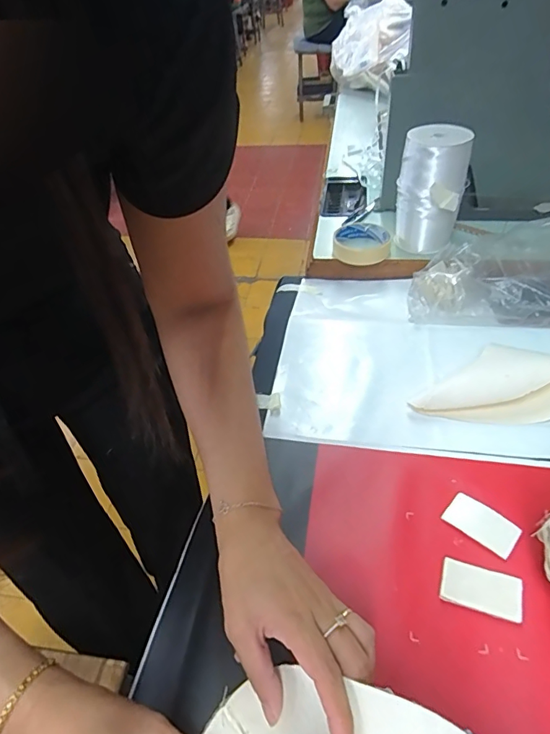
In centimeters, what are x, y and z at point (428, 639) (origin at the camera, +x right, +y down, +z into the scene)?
(11.1, 19.6, 32.6)

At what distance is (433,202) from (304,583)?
1.669 feet

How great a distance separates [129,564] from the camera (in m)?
0.78

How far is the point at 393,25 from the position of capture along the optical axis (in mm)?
1116

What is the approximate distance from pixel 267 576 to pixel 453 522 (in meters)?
0.18

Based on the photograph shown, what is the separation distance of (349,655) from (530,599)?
0.536 ft

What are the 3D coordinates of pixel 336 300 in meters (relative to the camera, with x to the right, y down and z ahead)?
(0.091, -0.097, 0.664)

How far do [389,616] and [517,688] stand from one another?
0.294 ft

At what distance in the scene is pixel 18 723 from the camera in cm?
26.2

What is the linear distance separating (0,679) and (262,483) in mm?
200

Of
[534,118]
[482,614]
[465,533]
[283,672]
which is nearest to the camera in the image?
[283,672]

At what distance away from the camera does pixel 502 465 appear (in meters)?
0.43

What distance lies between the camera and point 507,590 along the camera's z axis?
0.34m

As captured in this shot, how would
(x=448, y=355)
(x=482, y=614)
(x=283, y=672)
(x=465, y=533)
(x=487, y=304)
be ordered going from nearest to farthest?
(x=283, y=672), (x=482, y=614), (x=465, y=533), (x=448, y=355), (x=487, y=304)

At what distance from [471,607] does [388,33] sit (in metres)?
1.29

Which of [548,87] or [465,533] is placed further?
[548,87]

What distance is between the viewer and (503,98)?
73.9 centimetres

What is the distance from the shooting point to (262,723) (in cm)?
29.1

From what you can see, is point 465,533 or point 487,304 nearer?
point 465,533

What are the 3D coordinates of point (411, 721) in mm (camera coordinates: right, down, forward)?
(70, 182, 231)

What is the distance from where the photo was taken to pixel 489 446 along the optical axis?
44.2cm

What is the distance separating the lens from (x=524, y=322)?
0.57 meters

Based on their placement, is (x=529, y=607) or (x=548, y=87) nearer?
(x=529, y=607)
